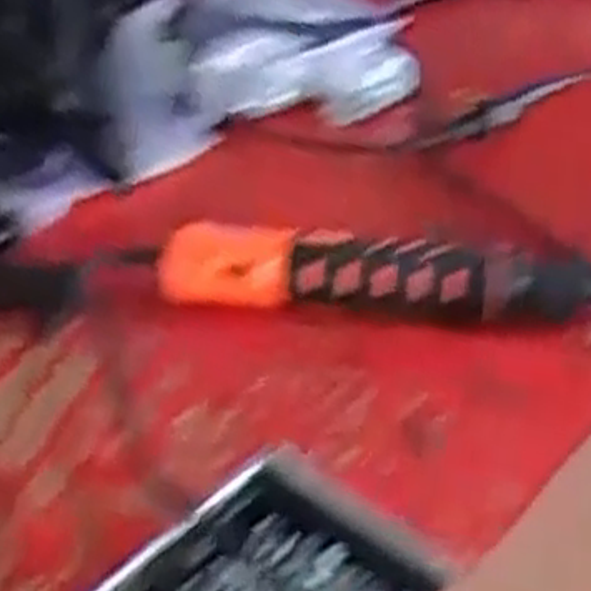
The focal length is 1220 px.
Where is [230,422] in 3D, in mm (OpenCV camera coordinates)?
(-31, 62, 604)

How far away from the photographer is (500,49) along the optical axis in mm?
974

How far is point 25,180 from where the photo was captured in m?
0.721

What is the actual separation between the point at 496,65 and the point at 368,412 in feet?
1.592

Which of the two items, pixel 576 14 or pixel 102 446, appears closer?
pixel 102 446

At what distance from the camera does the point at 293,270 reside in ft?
2.098

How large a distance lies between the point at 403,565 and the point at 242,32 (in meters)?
0.429

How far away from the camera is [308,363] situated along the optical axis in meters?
0.636

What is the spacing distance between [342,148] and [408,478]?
0.276 metres

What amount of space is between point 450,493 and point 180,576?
0.438 feet

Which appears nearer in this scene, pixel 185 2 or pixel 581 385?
pixel 581 385

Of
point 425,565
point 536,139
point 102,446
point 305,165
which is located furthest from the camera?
point 536,139

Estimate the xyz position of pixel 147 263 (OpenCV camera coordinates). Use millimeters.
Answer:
(-80, -17, 675)

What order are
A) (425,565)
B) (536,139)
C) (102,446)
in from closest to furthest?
(425,565) → (102,446) → (536,139)

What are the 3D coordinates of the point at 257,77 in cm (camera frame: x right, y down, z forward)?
(-2.5, -14.2, 79.6)

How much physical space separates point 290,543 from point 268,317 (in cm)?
15.6

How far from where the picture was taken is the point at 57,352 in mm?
616

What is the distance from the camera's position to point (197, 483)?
0.572 meters

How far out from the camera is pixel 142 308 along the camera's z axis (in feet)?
2.119

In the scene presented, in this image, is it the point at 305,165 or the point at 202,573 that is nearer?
the point at 202,573

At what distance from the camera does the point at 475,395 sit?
0.608 m

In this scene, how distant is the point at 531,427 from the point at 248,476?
154 mm

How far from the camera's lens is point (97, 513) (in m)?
0.575
